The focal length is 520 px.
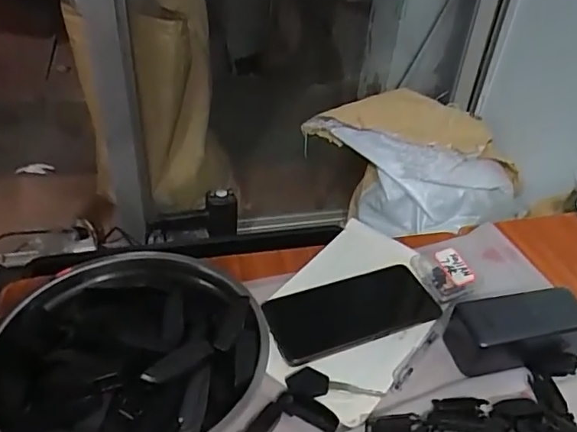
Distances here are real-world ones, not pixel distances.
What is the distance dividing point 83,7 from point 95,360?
2.951ft

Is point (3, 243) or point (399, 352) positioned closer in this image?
point (399, 352)

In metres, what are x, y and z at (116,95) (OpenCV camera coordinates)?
(-0.366, -0.257, 1.165)

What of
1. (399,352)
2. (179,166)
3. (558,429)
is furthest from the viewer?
(179,166)

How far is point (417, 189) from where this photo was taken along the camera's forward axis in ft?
3.652

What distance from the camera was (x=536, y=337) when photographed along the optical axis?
1.476 feet

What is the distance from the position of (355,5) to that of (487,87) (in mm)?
497

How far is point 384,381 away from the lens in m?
0.448

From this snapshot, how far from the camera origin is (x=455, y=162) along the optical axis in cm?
110.0

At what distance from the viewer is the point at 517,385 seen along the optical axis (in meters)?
0.454

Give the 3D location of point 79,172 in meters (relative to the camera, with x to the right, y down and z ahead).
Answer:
(-0.609, -0.125, 1.597)

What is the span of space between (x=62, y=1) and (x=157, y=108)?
0.282m

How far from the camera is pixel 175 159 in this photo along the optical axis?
127.5cm

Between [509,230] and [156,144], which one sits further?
[156,144]

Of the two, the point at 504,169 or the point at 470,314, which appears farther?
the point at 504,169

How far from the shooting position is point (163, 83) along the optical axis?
1.196 m

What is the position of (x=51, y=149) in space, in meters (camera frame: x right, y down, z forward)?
(-0.711, -0.198, 1.653)

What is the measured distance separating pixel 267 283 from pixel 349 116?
2.274ft

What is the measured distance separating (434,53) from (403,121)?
0.327 m

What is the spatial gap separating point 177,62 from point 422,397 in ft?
3.018

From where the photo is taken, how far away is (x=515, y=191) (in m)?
1.153

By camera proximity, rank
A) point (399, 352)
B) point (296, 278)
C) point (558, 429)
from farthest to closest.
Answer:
point (296, 278) → point (399, 352) → point (558, 429)

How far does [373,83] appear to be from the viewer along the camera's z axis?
140.6 centimetres
